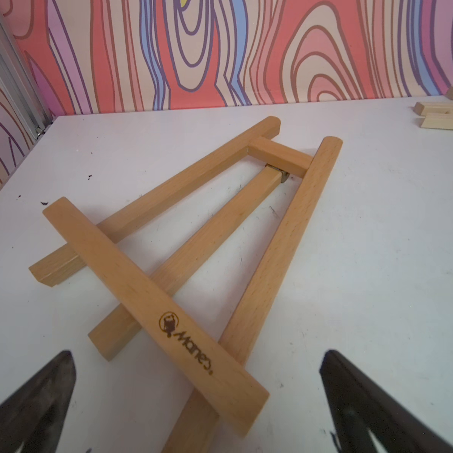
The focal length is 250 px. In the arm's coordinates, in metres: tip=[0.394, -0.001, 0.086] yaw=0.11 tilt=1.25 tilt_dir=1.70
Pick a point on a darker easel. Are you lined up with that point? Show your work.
Darker easel: pixel (148, 299)
Going straight down, the gripper lands at: (202, 389)
Error right in the picture ≈ -0.031 m
Error up in the picture ≈ 0.042 m
Picture right, in the arm's axes = (cos(yaw), sin(yaw)) = (cos(0.11), sin(0.11)) = (0.994, 0.110)
Picture up, in the arm's axes = (-sin(yaw), cos(yaw)) = (-0.110, 0.994)
Move = error right × picture right + error up × picture up = -0.031 × (0.994, 0.110) + 0.042 × (-0.110, 0.994) = (-0.035, 0.038) m
Target = tip + move = (0.394, -0.001) + (-0.035, 0.038) = (0.359, 0.037) m
Length of the move = √((-0.035)² + 0.038²) = 0.052 m
Lined up (within 0.02 m)? 0.052 ≥ 0.02, so no
